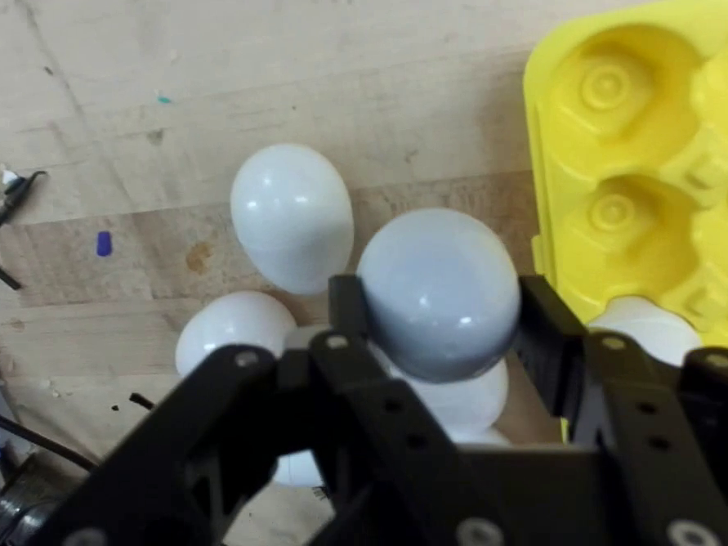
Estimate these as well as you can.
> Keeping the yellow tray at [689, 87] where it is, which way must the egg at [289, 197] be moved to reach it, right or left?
right
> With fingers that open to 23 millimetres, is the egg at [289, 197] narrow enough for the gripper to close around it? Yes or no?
no
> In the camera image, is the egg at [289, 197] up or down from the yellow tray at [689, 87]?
down
